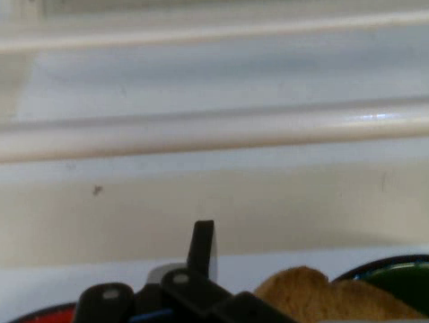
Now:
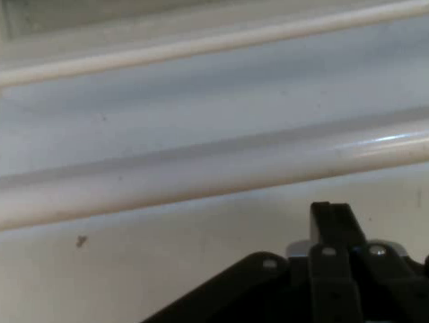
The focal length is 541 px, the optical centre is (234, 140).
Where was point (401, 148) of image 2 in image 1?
[365, 125]
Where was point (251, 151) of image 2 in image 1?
[253, 116]
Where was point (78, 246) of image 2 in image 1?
[94, 194]
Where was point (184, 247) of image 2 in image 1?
[184, 204]
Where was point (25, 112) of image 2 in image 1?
[54, 81]
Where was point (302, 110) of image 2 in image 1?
[294, 101]
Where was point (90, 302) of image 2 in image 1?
[102, 241]
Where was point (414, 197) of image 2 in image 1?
[379, 180]
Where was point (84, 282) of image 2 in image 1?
[98, 224]
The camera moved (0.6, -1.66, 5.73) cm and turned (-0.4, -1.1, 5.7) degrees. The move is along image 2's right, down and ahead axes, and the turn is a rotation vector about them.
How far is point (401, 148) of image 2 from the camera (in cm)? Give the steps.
In image 1: (365, 125)
Lens distortion: small
With the camera's turn undone = (365, 125) rotated by (0.4, 1.1, -5.7) degrees = (374, 108)
Parallax in y = 108 − 148 = -40 px
Pixels from centre = 108 − 140 = -32 px
Depth = (focal length × move down − pixels from centre × move ahead) / parallax = (541 × (-1.66) − (-32) × 5.73) / (-40) = (-898.06 − (-183.36)) / (-40) = -714.7 / (-40) = 17.9 cm
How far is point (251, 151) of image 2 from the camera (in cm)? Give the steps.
In image 1: (253, 116)
Lens distortion: small
With the camera's turn undone = (253, 116) rotated by (0.4, 1.1, -5.7) degrees = (261, 110)
Parallax in y = 110 − 151 = -41 px
Pixels from centre = 110 − 140 = -30 px
Depth = (focal length × move down − pixels from centre × move ahead) / parallax = (541 × (-1.66) − (-30) × 5.73) / (-41) = (-898.06 − (-171.9)) / (-41) = -726.16 / (-41) = 17.7 cm
